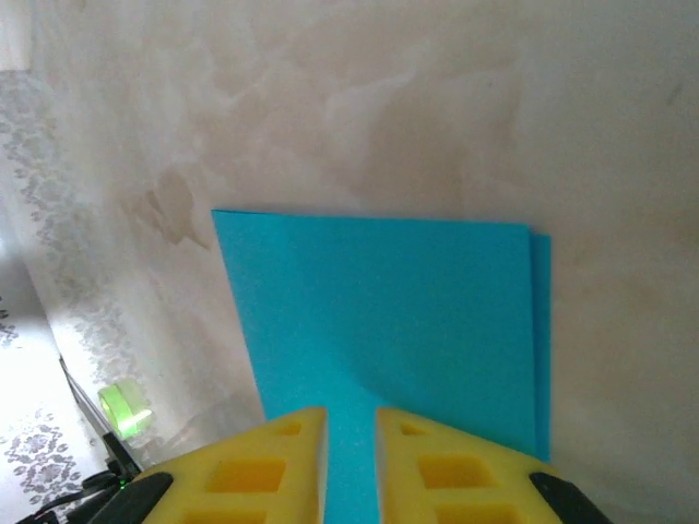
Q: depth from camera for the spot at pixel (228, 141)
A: The depth is 4.3 inches.
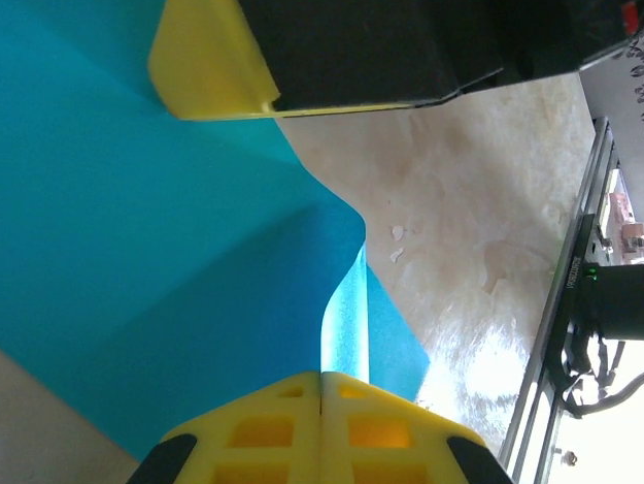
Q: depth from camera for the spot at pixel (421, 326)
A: The depth is 7.3 inches.
